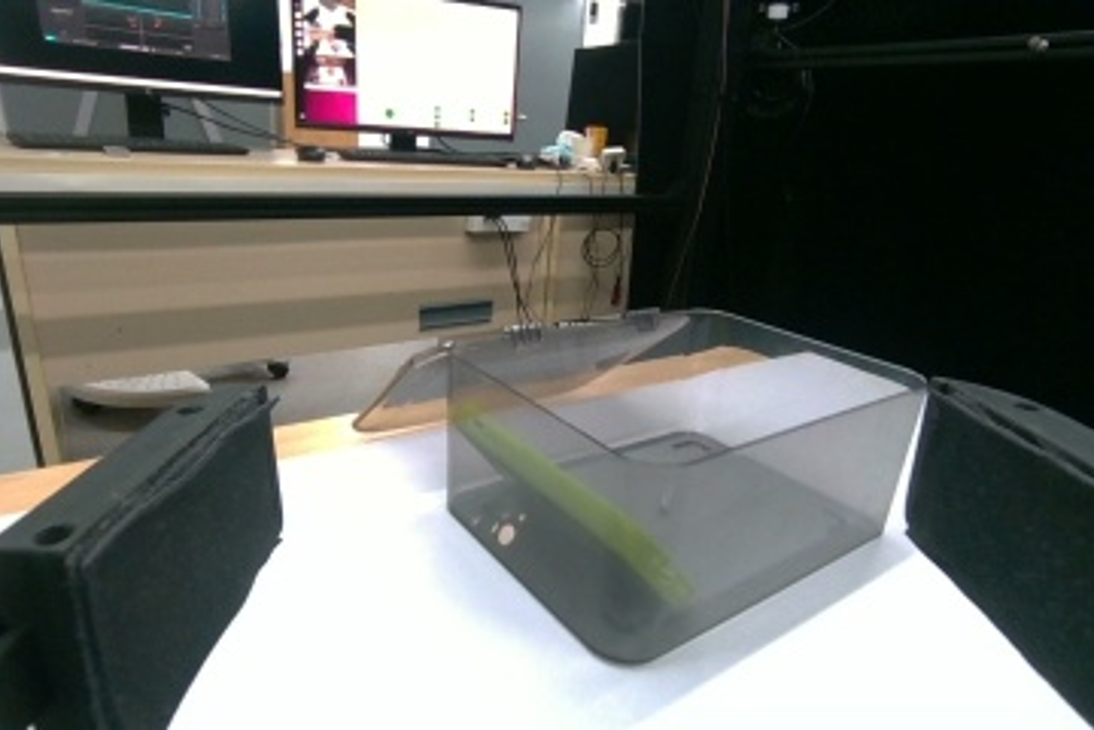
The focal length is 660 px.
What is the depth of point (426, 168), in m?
1.518
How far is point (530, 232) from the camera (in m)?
1.739
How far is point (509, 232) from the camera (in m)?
1.705
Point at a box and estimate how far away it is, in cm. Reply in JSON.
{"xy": [676, 442], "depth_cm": 49.4}
